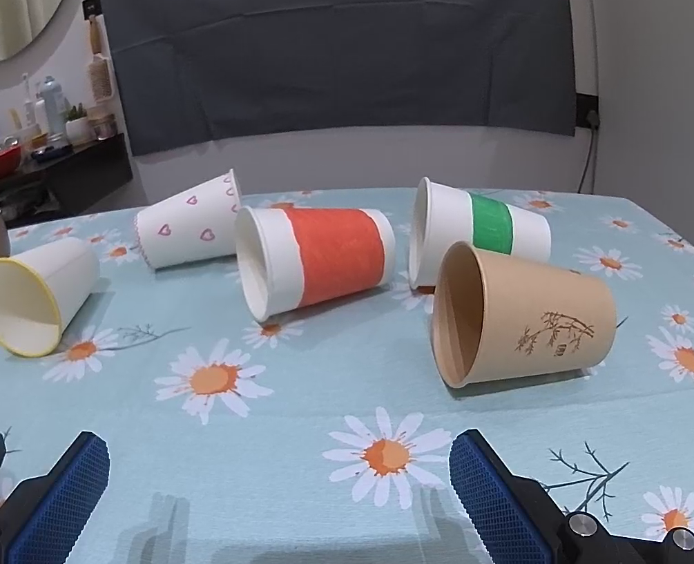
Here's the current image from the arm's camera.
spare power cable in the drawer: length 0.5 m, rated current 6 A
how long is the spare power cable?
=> The spare power cable is 0.5 m long.
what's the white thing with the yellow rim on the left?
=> a paper cup
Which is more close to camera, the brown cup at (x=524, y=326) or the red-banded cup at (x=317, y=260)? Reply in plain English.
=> The brown cup is closer.
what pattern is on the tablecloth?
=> white daisies with orange centers
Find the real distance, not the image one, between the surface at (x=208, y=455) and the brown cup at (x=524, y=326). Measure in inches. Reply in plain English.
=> My estimate is 5.9 in.
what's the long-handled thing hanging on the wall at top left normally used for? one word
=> brushing
